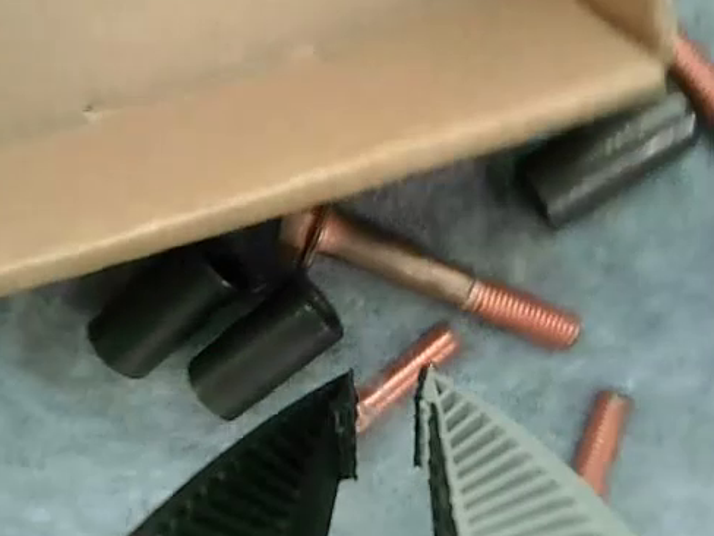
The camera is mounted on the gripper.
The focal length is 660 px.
**Question:** Not the pixel distance, the real one: how far is the cardboard box at (281, 136) from the longer bolt at (442, 284) in centimetres? Leave out the unit.
**Answer:** 5.6

**Question:** Compute the depth of the copper-coloured bolt at (404, 368) in camera coordinates. Give it in centimetres. Leave out the unit.
**Answer:** 15.9

**Question:** Depth estimate for the cardboard box at (281, 136), please. Give it in centimetres. Leave out the unit.
**Answer:** 11.6

**Question:** how far away is the spot at pixel (227, 202) from the camera in this shot
Give it in centimetres. Leave out the unit.
**Answer:** 10.3

**Question:** What's the z-distance of the longer bolt at (442, 284) from the camera in centimetres? Leave out the unit.
**Answer:** 15.2

**Question:** Tell me how far it is between the copper-coloured bolt at (404, 368) and the spot at pixel (533, 390). Give it in centimetres. Leave out the unit.
**Answer:** 3.5

**Question:** closest to cam between the spot at pixel (291, 494) and the spot at pixel (37, 134)?
**Answer:** spot at pixel (291, 494)

